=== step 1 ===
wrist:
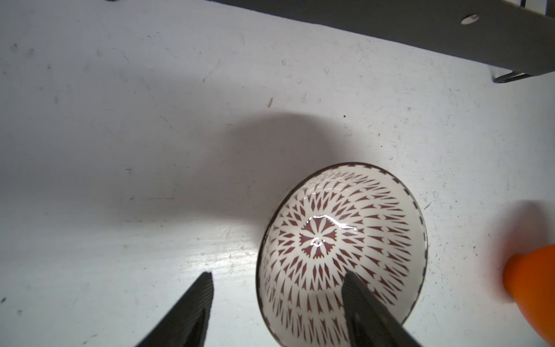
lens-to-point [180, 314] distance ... 6.8 centimeters
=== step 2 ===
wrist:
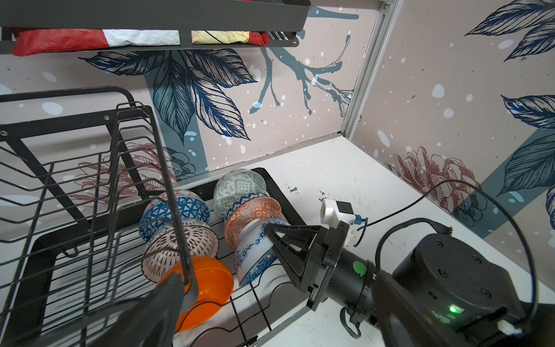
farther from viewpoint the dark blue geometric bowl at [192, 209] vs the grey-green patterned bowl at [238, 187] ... The grey-green patterned bowl
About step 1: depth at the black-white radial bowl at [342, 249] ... 16.3 centimeters
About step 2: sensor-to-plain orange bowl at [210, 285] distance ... 29.8 centimeters
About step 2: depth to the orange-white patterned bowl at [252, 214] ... 34.3 centimeters
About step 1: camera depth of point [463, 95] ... 20.4 centimeters
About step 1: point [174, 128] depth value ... 14.1 centimeters
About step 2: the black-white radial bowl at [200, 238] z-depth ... 32.0 centimeters
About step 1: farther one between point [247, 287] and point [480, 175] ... Point [480, 175]
